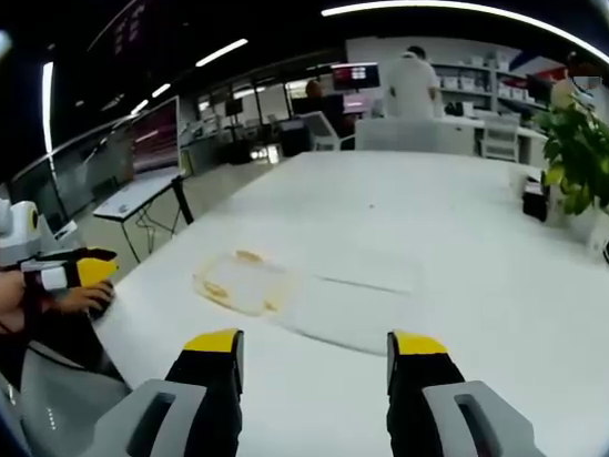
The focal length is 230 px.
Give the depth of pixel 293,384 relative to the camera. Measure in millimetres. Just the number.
225
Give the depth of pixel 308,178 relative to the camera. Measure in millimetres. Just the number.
824
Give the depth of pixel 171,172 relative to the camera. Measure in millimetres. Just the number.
649
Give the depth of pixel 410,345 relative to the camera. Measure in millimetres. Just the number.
85
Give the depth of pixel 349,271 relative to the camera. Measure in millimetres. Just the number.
378
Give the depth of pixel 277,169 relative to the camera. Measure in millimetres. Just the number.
1010
